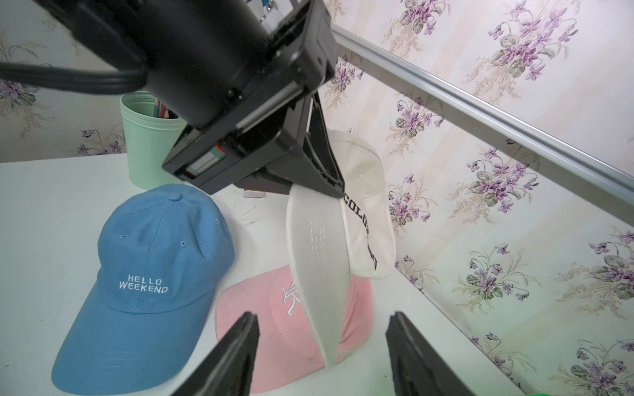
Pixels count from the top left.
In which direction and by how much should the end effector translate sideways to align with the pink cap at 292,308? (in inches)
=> Left 1.6in
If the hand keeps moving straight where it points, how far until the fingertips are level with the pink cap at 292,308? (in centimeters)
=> 15.9cm
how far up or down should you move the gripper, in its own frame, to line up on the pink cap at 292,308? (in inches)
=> Down 7.6in
